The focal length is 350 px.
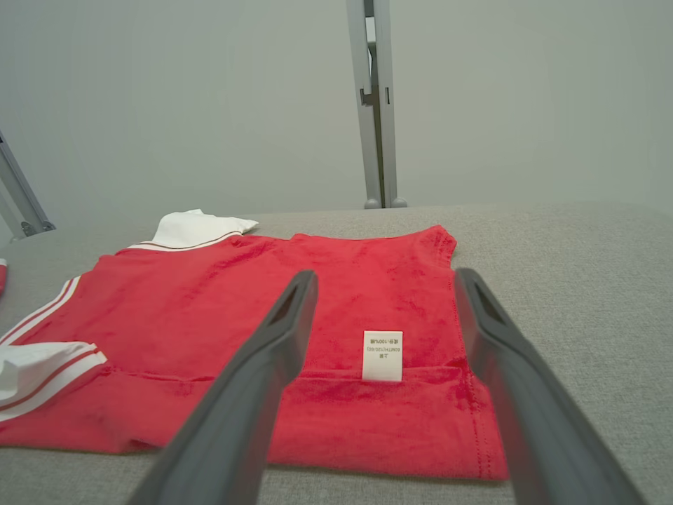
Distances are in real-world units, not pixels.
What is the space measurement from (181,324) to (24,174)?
1.077 metres

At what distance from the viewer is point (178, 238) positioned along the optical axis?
0.472 metres

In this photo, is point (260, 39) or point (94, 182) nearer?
point (260, 39)

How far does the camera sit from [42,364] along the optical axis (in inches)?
10.04

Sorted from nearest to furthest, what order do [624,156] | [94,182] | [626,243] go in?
[626,243], [624,156], [94,182]

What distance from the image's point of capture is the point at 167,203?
39.68 inches

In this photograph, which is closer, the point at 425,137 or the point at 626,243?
the point at 626,243

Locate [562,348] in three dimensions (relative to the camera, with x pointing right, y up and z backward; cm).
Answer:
(16.6, -7.1, -23.8)

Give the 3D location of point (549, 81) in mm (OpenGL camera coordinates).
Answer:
(445, 360, -677)

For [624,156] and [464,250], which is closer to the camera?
[464,250]

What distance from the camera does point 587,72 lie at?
654 mm

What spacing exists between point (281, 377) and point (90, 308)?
36.8cm

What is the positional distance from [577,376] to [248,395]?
0.790ft

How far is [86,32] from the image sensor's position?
2.699ft

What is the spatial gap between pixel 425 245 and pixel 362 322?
0.370 ft

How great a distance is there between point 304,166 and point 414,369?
73.0 centimetres

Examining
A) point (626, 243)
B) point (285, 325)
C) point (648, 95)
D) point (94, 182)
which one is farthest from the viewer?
point (94, 182)

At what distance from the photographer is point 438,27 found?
67.9 cm

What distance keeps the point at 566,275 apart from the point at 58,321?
1.601 feet

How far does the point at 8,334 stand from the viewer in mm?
347

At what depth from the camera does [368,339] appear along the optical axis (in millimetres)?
229

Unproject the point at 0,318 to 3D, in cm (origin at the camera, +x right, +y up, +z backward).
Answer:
(-35.1, -6.9, -38.7)

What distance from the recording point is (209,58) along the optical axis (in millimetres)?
802
